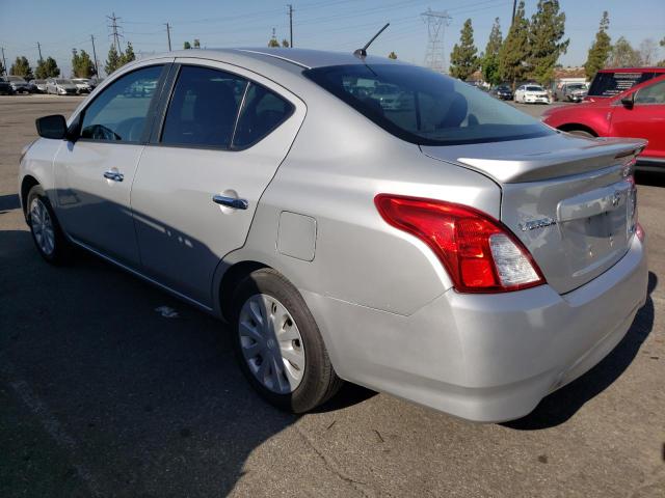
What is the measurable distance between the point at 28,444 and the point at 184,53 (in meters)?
2.26

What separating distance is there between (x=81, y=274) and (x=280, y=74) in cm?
286

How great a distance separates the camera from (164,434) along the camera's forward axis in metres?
2.51

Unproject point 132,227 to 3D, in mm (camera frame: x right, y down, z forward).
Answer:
(-1235, -131, 3383)

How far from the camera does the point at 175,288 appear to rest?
3.23 metres

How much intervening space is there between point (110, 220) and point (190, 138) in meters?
0.99

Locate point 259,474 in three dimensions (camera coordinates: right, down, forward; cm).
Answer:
(-30, 93, 226)

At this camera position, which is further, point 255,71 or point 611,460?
point 255,71

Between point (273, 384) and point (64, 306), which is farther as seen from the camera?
point (64, 306)

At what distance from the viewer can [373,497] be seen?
2.12 meters

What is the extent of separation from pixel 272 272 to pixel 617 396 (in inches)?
72.7

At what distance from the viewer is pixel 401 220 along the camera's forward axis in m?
1.97

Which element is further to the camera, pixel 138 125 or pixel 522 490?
pixel 138 125

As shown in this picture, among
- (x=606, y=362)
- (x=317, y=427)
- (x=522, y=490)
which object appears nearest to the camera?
(x=522, y=490)

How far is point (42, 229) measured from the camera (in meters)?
4.75

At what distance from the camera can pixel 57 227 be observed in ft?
14.6

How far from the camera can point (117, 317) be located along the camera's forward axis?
12.3ft

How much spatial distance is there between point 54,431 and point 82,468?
0.35 meters

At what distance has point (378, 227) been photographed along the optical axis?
6.59ft

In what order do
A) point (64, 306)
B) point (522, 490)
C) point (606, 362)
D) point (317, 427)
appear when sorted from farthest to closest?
point (64, 306)
point (606, 362)
point (317, 427)
point (522, 490)

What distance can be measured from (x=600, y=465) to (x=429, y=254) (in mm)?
1234

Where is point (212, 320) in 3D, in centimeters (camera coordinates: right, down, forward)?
(-82, 49, 376)

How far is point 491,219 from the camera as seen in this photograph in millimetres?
1871
